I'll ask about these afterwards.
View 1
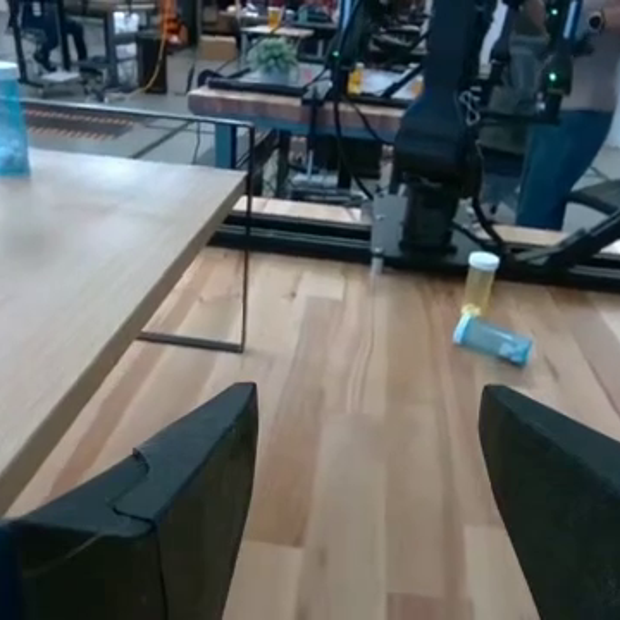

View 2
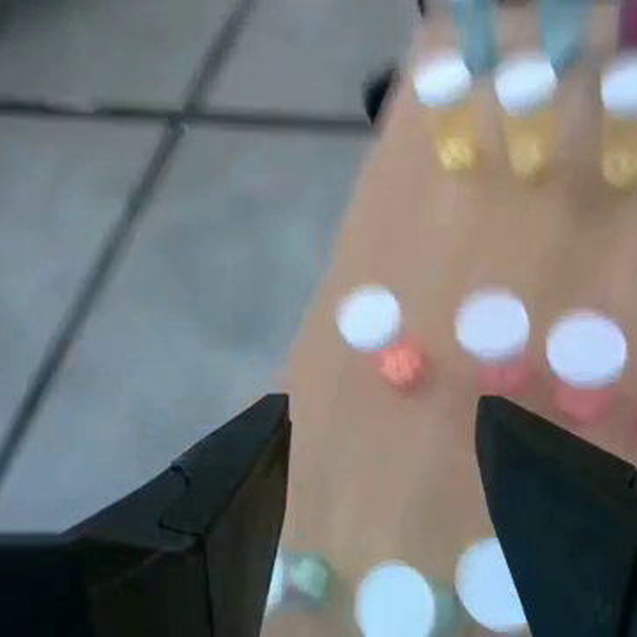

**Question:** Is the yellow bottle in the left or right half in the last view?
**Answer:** right

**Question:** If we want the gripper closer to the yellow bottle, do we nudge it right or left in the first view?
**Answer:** right

